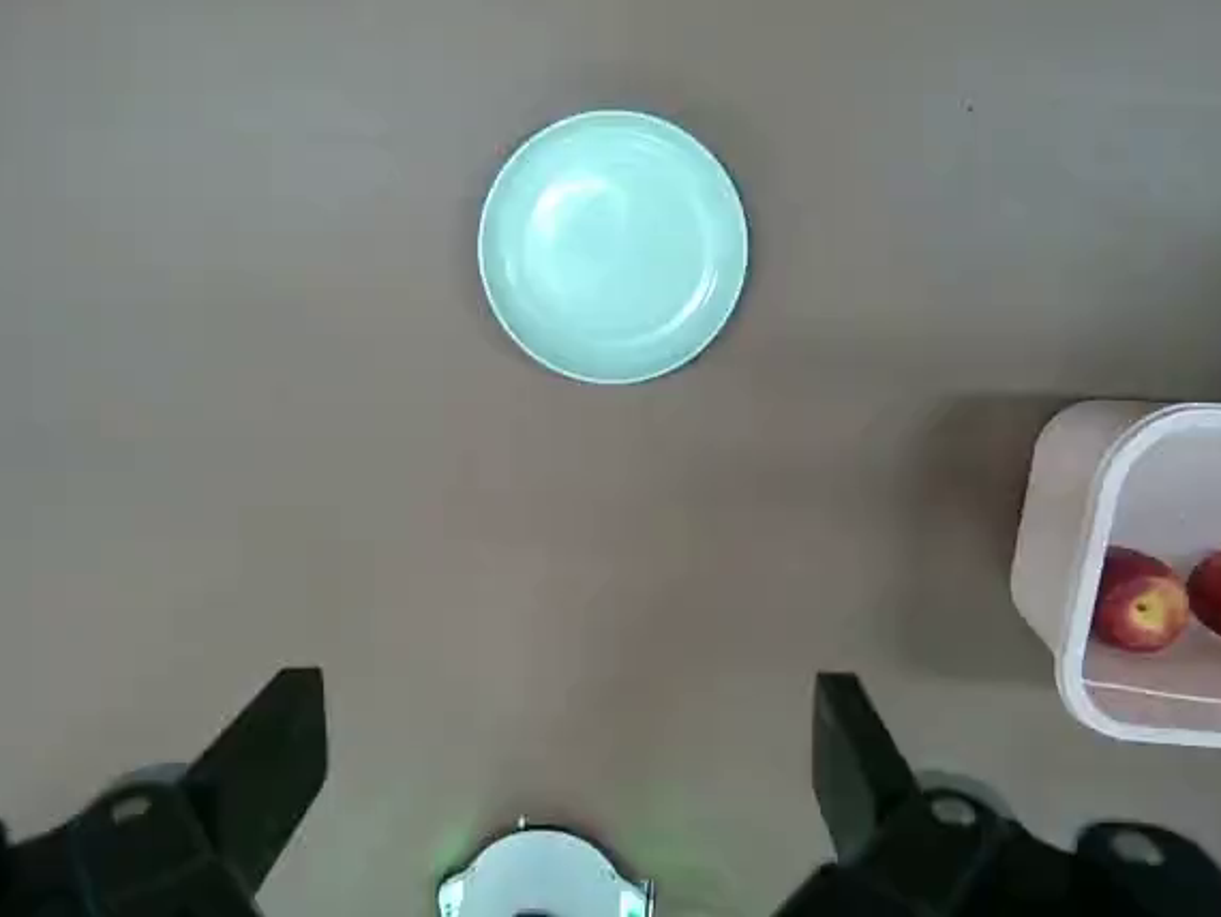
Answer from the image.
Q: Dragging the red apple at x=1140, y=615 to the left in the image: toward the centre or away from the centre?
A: Toward the centre.
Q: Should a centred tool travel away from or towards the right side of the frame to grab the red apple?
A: Towards.
